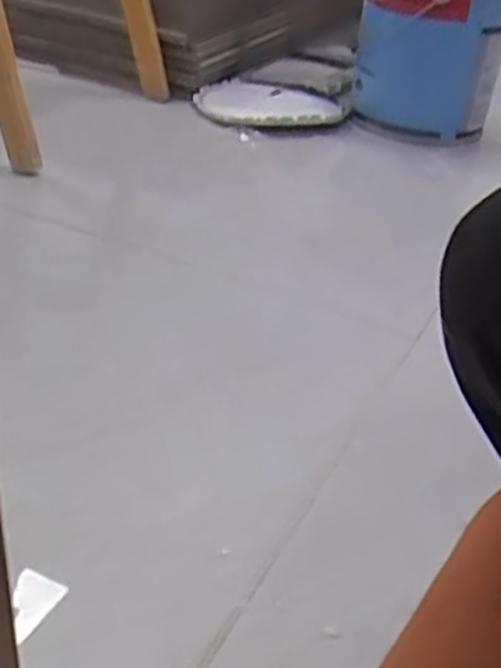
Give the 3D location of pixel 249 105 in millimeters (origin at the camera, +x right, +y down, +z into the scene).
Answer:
(-1, -490, 1843)

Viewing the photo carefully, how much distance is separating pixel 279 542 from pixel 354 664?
0.146m

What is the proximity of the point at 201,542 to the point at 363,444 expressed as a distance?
22.3 cm

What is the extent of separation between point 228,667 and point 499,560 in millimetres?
315

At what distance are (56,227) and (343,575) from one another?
0.859 metres

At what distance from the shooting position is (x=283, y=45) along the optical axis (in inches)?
85.59

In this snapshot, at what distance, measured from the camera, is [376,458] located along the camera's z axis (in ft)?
2.763

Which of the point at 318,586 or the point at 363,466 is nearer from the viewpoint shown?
the point at 318,586

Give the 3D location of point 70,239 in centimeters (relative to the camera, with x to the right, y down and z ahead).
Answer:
(-29.5, -15.2, 138.6)

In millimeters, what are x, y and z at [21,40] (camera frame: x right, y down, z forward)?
(-516, -660, 1946)

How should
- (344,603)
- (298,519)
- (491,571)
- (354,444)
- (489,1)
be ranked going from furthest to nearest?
(489,1) > (354,444) > (298,519) > (344,603) > (491,571)

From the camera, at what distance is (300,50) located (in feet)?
7.359

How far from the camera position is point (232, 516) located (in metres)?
0.773

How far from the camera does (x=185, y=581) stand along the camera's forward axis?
0.678m

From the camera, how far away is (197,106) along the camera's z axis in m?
1.751

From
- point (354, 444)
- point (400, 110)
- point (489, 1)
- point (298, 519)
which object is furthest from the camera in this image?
point (400, 110)

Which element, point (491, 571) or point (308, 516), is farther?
point (308, 516)

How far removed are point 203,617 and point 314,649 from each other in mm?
92

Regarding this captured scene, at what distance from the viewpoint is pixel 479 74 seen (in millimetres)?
1683

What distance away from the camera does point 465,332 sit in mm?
491

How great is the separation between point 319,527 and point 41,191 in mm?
868

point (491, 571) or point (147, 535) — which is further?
point (147, 535)

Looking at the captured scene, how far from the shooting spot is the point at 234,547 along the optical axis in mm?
728
